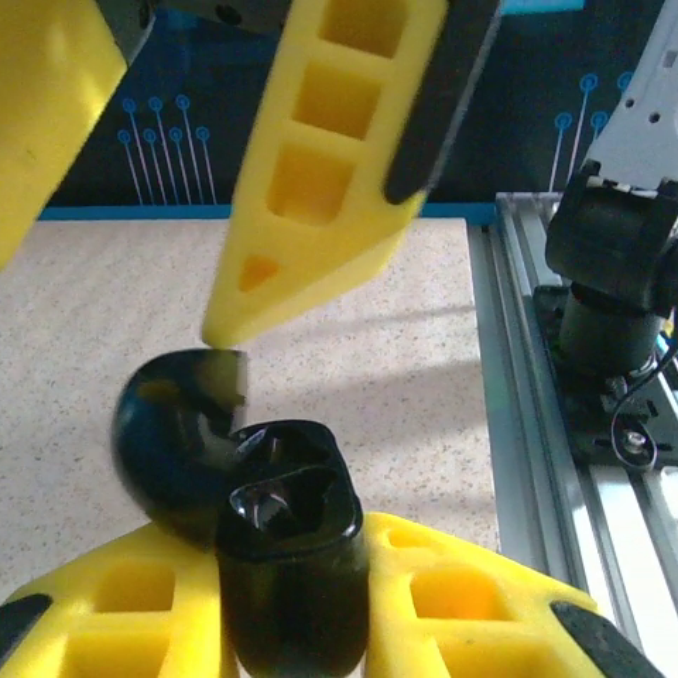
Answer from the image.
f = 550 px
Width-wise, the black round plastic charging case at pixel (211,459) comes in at 1.6 centimeters.
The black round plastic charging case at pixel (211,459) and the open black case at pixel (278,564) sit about 1.5 centimeters from each other.
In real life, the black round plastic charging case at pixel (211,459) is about 2.4 centimeters long.
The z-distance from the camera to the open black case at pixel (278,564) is 6.2 centimeters.
